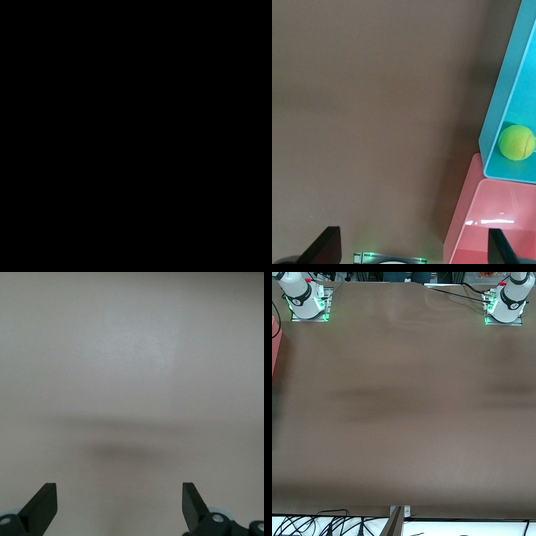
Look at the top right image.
Along the camera's viewing axis, the ball @ (516,143) is 423 mm out.
The point at (450,189) lies at roughly 544 mm from the camera.
When the point at (484,170) and the point at (298,237) are compared by distance to the camera, the closer is the point at (484,170).
The ball @ (516,143) lies at a distance from the point at (437,178) of about 186 mm.
From the viewpoint of this photo, the point at (437,52) is 414 mm away.
Seen from the camera, the point at (437,178) lies at a depth of 533 mm.
